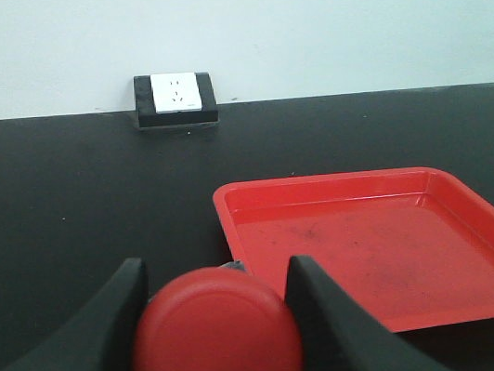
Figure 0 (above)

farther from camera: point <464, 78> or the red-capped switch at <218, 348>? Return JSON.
{"value": "point <464, 78>"}
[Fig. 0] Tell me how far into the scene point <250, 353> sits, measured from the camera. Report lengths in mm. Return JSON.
{"value_mm": 76}
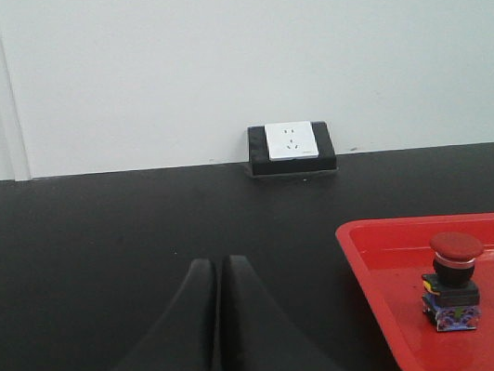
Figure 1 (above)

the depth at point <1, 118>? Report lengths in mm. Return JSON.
{"value_mm": 843}
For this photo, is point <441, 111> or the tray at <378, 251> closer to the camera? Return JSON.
{"value": "tray at <378, 251>"}
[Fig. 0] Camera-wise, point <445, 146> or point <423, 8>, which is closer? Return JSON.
{"value": "point <445, 146>"}
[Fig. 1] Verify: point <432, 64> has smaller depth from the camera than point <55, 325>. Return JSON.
{"value": false}
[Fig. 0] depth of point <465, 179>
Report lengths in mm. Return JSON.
{"value_mm": 710}
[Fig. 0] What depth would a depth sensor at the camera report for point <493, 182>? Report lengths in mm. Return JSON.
{"value_mm": 701}
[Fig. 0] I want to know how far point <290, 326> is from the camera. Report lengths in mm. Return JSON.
{"value_mm": 90}
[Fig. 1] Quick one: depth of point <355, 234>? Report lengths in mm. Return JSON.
{"value_mm": 525}
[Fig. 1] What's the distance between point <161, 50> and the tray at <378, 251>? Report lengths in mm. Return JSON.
{"value_mm": 525}
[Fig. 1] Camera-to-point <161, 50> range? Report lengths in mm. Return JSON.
{"value_mm": 819}
